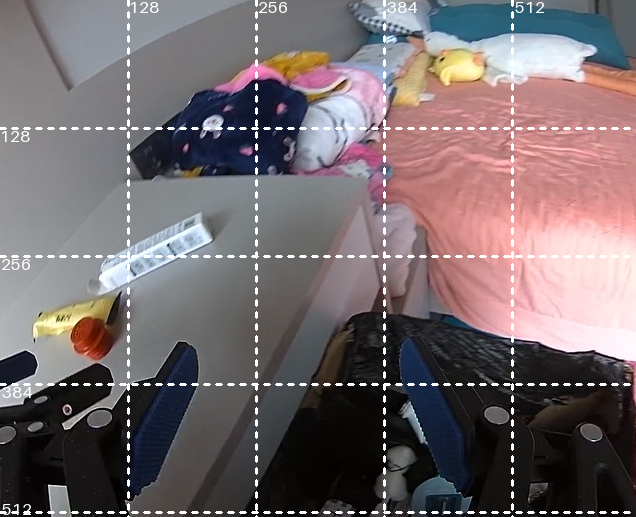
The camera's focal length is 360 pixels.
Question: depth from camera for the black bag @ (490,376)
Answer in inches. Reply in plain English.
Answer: I'd estimate 12.4 in.

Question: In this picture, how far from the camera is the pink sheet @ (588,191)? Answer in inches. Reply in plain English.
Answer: The camera is 25.5 in from the pink sheet @ (588,191).

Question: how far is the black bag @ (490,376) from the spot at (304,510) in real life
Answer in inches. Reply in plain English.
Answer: roughly 9.7 in

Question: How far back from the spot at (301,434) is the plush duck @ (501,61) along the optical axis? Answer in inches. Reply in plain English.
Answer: Estimated 31.0 in.

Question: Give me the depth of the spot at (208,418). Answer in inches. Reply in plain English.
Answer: It's 9.2 in away.

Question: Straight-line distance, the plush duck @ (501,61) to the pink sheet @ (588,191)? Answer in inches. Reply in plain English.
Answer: Approximately 30.3 in.

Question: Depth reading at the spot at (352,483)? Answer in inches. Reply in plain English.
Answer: It's 15.9 in away.

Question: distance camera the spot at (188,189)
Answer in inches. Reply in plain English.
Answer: Roughly 19.4 in.

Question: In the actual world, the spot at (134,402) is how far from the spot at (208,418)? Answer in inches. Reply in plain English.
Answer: The distance is about 6.9 in.

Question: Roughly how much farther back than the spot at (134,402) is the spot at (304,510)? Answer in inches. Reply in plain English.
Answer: 9.5 in more distance.

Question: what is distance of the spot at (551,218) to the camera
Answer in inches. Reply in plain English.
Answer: Somewhere near 25.4 in.

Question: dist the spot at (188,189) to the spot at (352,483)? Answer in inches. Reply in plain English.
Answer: approx 18.7 in

